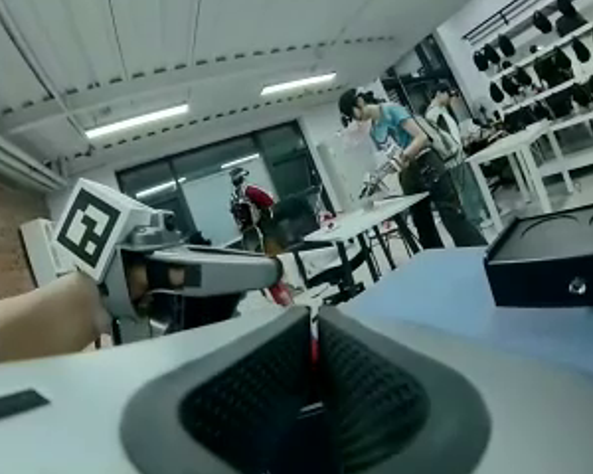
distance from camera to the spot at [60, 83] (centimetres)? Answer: roughly 208.2 centimetres
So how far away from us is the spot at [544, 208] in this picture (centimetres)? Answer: roughly 184.7 centimetres
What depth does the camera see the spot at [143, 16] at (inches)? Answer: roughly 68.3 inches
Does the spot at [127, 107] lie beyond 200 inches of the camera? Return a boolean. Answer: false
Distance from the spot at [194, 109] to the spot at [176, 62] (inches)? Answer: roughly 39.1 inches
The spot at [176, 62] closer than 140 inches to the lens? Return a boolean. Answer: true
